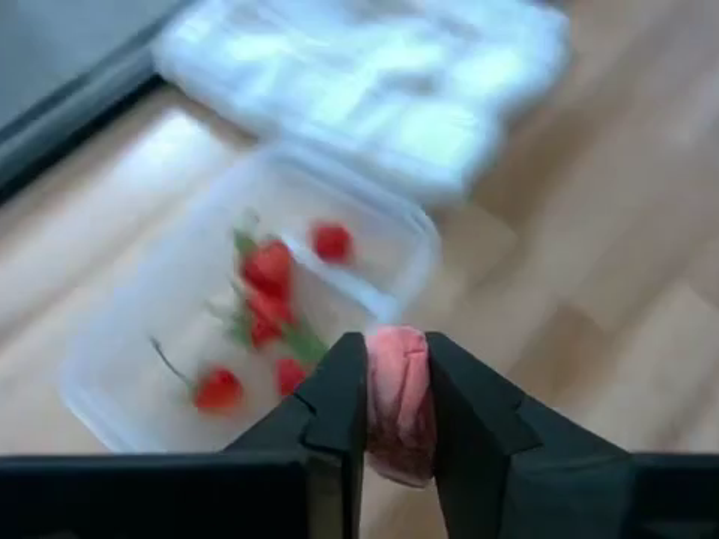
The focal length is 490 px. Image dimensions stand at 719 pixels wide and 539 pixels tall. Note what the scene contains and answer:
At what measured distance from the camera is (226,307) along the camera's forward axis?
288 mm

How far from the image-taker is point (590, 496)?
0.139 ft

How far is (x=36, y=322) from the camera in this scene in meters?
0.296

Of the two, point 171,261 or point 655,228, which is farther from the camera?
point 655,228

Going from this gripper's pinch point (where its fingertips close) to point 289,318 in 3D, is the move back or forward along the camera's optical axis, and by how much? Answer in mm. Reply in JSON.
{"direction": "forward", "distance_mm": 150}

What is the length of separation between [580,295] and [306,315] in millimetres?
156

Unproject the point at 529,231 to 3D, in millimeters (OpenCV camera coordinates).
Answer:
(103, -23, 295)

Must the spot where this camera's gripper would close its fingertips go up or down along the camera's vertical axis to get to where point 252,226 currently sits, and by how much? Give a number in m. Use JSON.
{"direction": "up", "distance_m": 0.047}

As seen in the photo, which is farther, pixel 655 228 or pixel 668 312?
pixel 655 228

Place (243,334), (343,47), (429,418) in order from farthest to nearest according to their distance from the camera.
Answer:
(343,47)
(243,334)
(429,418)

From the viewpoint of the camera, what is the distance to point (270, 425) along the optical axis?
6.4 centimetres

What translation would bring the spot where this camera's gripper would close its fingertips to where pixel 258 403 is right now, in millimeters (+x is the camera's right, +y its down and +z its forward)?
(-64, 52, 151)

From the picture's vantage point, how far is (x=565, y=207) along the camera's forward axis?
0.300m

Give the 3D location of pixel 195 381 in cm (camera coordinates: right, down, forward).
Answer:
(-9.1, 6.2, 26.8)

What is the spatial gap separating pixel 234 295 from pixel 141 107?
0.184 meters

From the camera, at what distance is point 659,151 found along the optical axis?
31.2cm

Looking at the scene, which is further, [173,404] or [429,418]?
[173,404]

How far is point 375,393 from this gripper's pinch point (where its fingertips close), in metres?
0.020

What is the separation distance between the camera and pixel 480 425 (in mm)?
67

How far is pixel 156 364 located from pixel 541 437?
0.843 ft

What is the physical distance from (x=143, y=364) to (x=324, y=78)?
0.211 m

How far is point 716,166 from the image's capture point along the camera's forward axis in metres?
0.304

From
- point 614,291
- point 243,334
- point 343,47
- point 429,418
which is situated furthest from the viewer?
point 343,47

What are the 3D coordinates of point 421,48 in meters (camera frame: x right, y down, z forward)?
(0.043, -0.152, 0.334)

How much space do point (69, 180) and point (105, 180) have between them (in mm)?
28

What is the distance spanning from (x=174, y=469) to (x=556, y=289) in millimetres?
273

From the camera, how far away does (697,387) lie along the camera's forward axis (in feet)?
0.808
